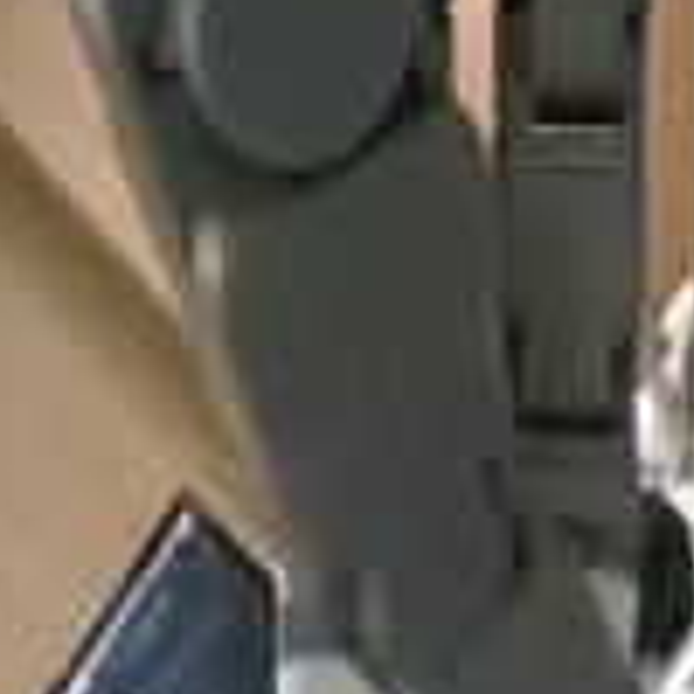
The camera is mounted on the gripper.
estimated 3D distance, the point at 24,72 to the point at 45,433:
0.70 metres
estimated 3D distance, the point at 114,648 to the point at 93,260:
1.97 metres
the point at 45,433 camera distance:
2.63 metres
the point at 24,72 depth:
2.61 metres
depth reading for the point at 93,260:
2.73 metres
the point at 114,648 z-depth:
0.86 metres
